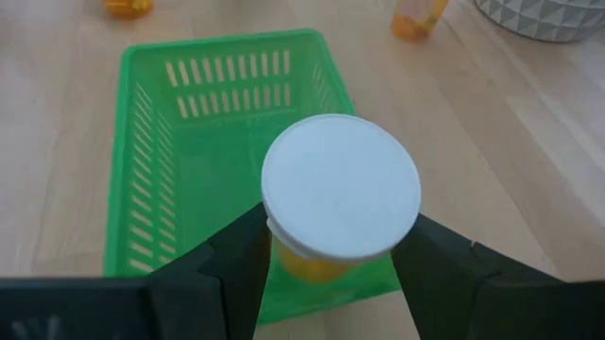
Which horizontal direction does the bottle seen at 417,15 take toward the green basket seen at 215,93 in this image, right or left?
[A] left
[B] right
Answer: A
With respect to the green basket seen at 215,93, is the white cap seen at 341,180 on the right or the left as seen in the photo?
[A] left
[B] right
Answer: B
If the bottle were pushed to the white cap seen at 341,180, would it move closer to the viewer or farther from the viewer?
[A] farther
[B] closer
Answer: B
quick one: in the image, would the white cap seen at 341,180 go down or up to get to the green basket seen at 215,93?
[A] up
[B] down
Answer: A
